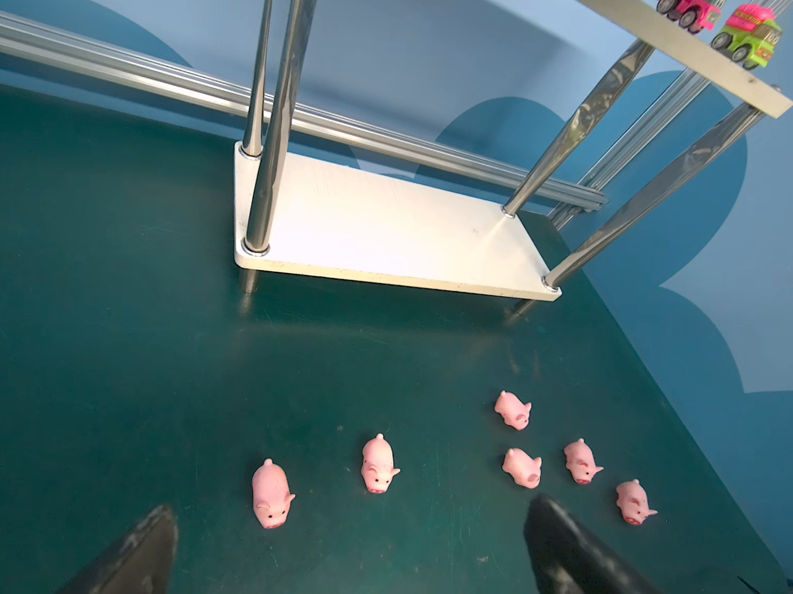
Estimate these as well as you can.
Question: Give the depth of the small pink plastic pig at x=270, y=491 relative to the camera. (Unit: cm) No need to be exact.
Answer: 29

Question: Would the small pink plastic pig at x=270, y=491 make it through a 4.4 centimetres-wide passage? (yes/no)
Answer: Yes.

